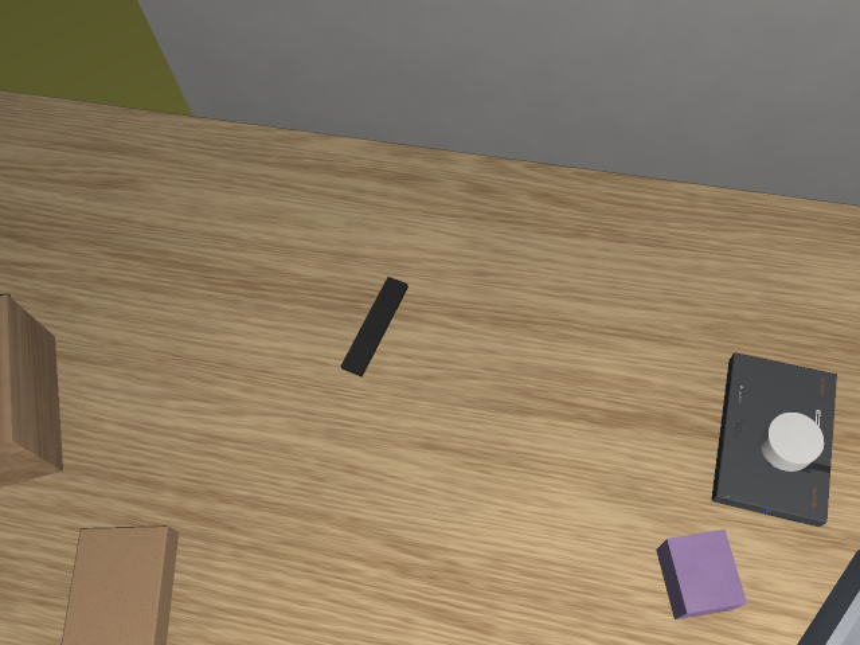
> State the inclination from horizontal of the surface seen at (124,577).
about 0°
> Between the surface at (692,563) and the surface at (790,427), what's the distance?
about 89 millimetres
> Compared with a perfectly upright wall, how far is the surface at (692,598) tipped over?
about 89°
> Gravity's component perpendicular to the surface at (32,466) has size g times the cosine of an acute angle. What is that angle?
about 90°
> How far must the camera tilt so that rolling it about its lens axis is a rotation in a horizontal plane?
about 26°
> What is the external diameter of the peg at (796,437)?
about 27 millimetres
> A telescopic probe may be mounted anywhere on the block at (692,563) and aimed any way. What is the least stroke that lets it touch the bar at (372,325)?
about 184 millimetres
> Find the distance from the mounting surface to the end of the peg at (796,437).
about 14 millimetres
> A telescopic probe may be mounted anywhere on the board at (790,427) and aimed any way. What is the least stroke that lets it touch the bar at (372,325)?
about 189 millimetres
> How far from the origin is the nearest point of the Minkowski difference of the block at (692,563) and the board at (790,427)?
about 20 millimetres
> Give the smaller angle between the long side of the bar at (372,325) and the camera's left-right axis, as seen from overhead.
about 66°
